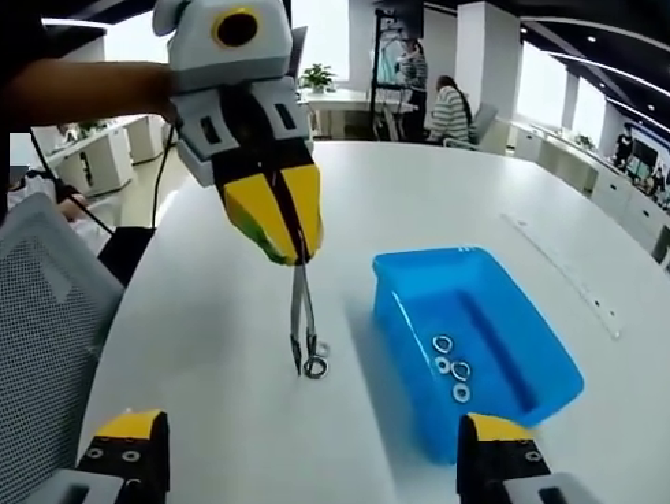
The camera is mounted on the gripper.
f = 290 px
Q1. How far into the scene is the container at pixel 520,349, counting from the camera?
A1. approximately 20.1 centimetres

Q2. does the point at 330,100 sit closer to the lens than the washer at pixel 317,364 does
A2. no

Q3. Along the viewing direction, how far away is the point at 475,467?
A3. approximately 6.3 centimetres

Q4. what's the real distance the container at pixel 520,349 to the washer at pixel 317,364
A4. approximately 17.4 centimetres

Q5. From the camera's point of view, which is nearer: the point at 394,314 or the point at 248,192?
A5. the point at 248,192

Q6. From the camera's viewpoint, is the point at 149,156 closer in than the point at 255,300?
A6. no

Q7. For this image, determine the depth of the point at 427,128.
A7. approximately 222.4 centimetres

